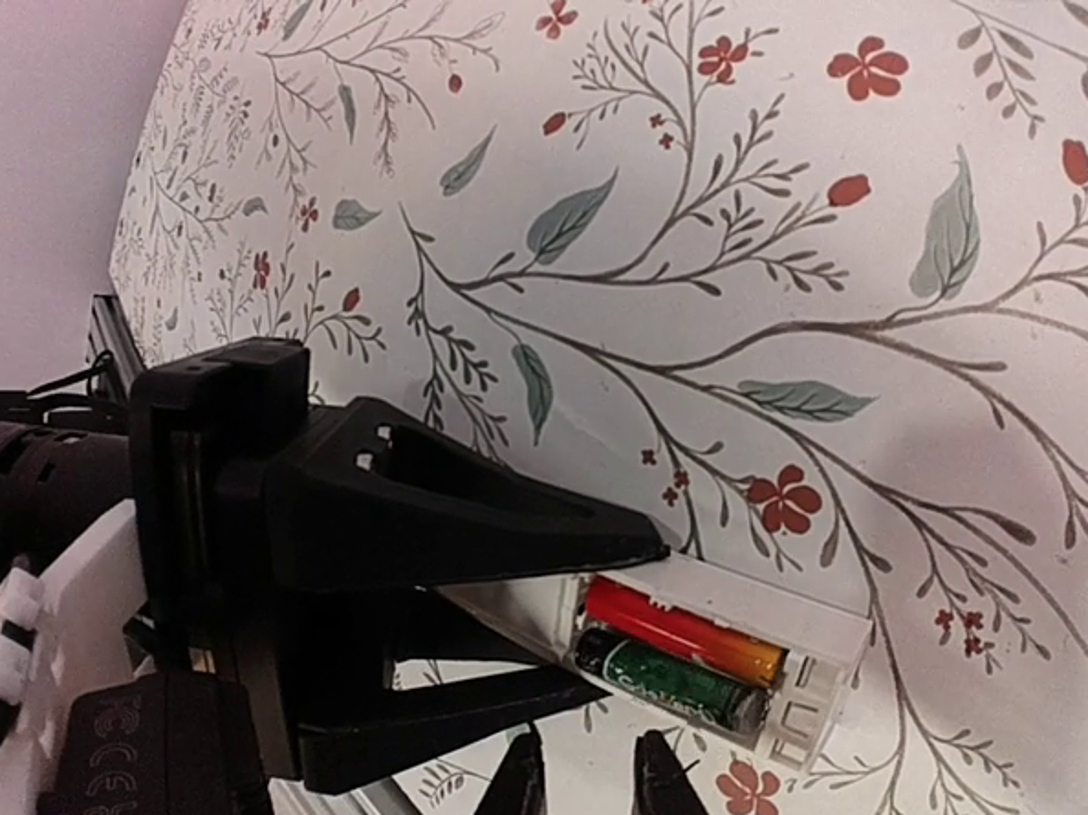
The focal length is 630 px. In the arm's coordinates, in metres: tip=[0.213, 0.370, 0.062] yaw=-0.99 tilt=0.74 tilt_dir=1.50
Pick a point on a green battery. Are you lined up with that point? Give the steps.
Green battery: pixel (654, 676)
Going straight down, the gripper lands at: (670, 693)
Gap right in the picture ≈ -0.004 m
Gap up in the picture ≈ 0.003 m
Picture right, in the arm's axes = (cos(yaw), sin(yaw)) = (cos(-0.99), sin(-0.99)) = (0.549, -0.836)
Picture up, in the arm's axes = (-sin(yaw), cos(yaw)) = (0.836, 0.549)
Move = gap right * picture right + gap up * picture up = -0.004 * (0.549, -0.836) + 0.003 * (0.836, 0.549) = (0.000, 0.005) m
Target = tip + move = (0.213, 0.370) + (0.000, 0.005) = (0.213, 0.375) m
Distance to move = sqrt(0.000^2 + 0.005^2) = 0.005 m
Lined up (within 0.02 m)? 0.005 < 0.02, so yes
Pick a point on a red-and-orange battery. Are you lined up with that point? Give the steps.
Red-and-orange battery: pixel (678, 632)
Going straight down, the gripper lands at: (670, 693)
Gap right in the picture ≈ 0.001 m
Gap up in the picture ≈ 0.012 m
Picture right, in the arm's axes = (cos(yaw), sin(yaw)) = (cos(-0.99), sin(-0.99)) = (0.549, -0.836)
Picture up, in the arm's axes = (-sin(yaw), cos(yaw)) = (0.836, 0.549)
Move = gap right * picture right + gap up * picture up = 0.001 * (0.549, -0.836) + 0.012 * (0.836, 0.549) = (0.011, 0.006) m
Target = tip + move = (0.213, 0.370) + (0.011, 0.006) = (0.224, 0.376) m
Distance to move = sqrt(0.011^2 + 0.006^2) = 0.013 m
Lined up (within 0.02 m)? 0.013 < 0.02, so yes
